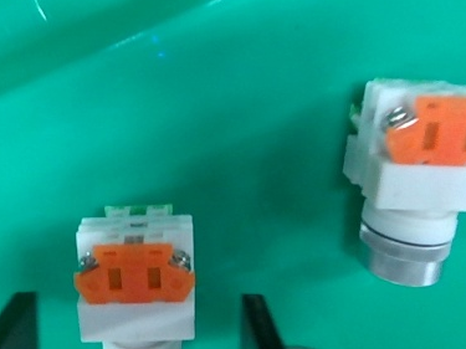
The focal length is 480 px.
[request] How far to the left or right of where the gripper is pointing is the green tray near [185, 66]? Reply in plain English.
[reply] Roughly 1.6 centimeters right.
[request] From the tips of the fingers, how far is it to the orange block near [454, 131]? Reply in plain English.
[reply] About 11.4 centimeters.
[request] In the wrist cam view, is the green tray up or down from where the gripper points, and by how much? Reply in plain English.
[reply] 8.4 centimeters up relative to the gripper axis.
